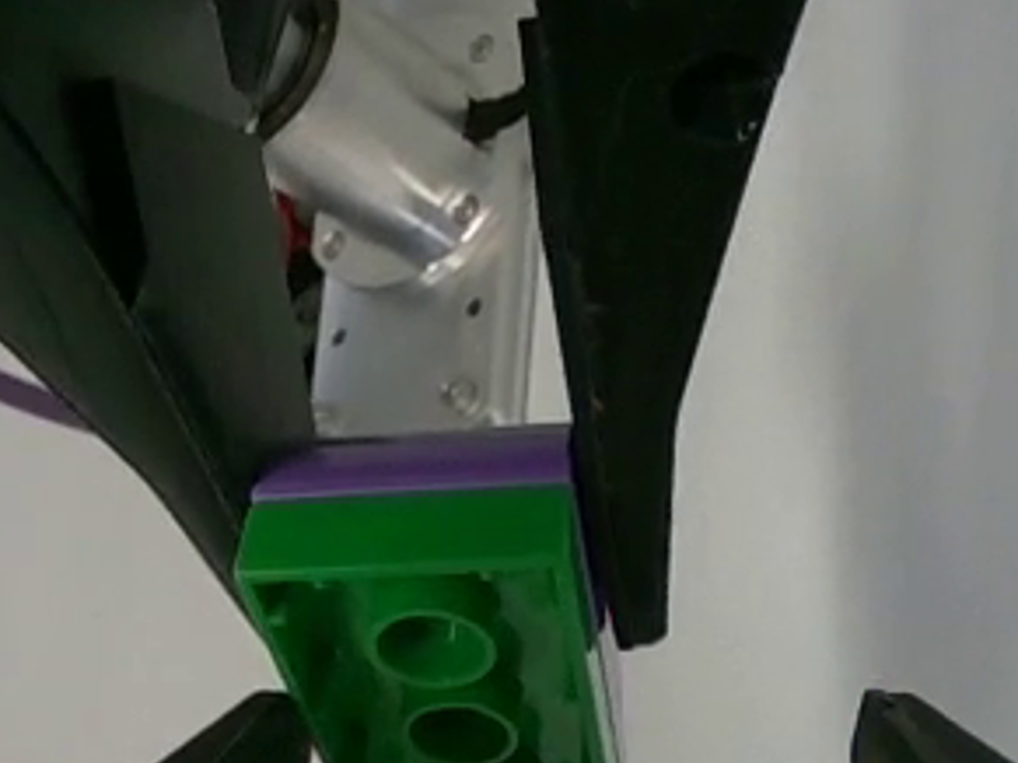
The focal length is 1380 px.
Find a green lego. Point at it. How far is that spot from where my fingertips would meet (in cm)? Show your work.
Where the fingertips would meet: pixel (580, 728), depth ≈ 14.9 cm
Green lego: pixel (428, 617), depth ≈ 14.3 cm
Forward = object depth - fingertip depth = 14.3 - 14.9 = -0.6 cm
Right of the fingertips ≈ -1.6 cm
Down from the fingertips ≈ -1.2 cm
Straight-line distance = sqrt(forward^2 + right^2 + down^2) = sqrt((-0.6)^2 + (-1.6)^2 + (-1.2)^2) = 2.1 cm
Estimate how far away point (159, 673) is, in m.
0.491
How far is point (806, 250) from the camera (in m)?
0.385
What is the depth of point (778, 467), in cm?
37.4
